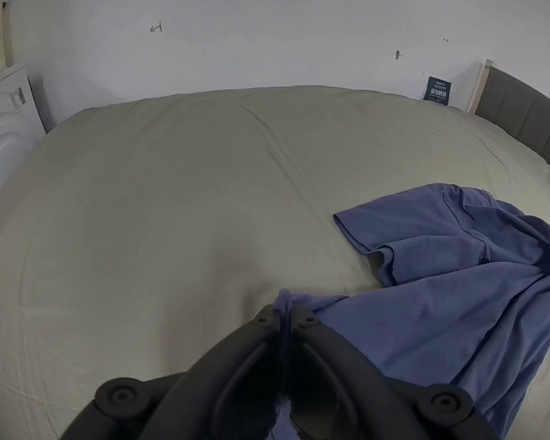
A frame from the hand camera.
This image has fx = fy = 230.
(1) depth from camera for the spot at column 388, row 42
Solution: Approx. 67.6 centimetres
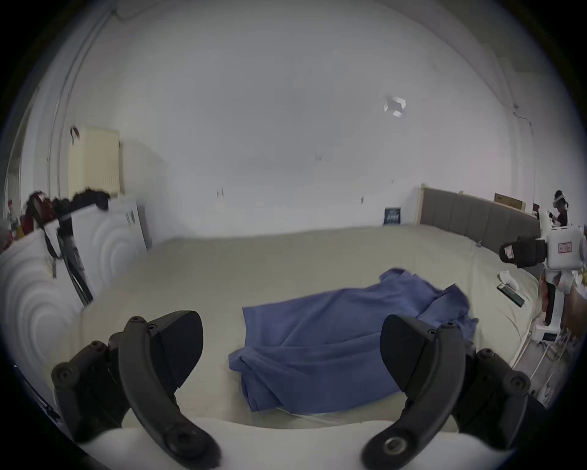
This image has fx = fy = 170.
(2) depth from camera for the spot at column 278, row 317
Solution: Approx. 40.1 centimetres
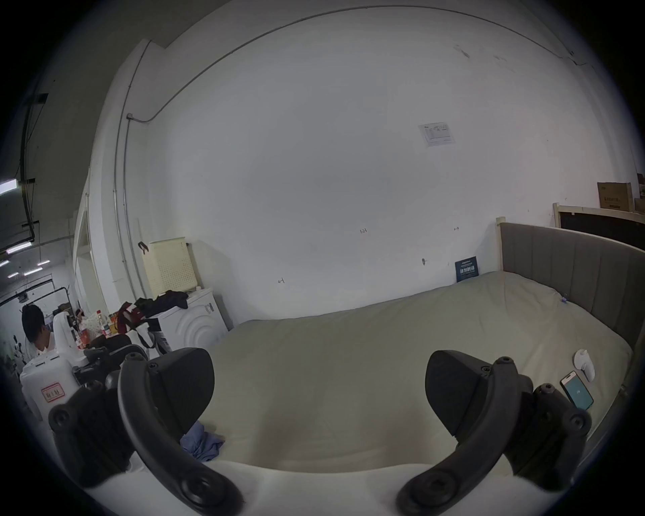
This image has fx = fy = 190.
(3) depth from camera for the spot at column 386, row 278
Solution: Approx. 118.7 centimetres
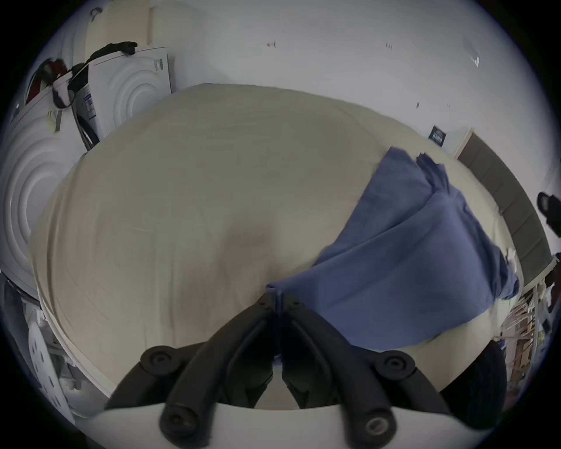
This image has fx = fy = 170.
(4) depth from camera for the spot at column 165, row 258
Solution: Approx. 13.1 centimetres
